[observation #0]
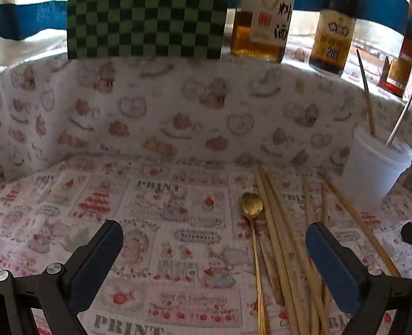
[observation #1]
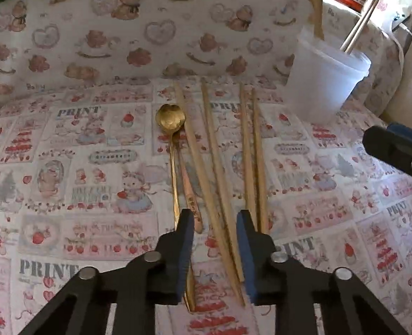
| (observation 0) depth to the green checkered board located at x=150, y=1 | 16 centimeters |
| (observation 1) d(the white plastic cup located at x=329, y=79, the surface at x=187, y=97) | 16 centimeters |
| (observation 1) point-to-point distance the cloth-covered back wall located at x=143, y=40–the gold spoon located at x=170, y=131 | 12 centimeters |
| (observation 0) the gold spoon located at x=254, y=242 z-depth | 20 centimeters |
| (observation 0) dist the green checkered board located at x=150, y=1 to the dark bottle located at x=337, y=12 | 25 centimeters |
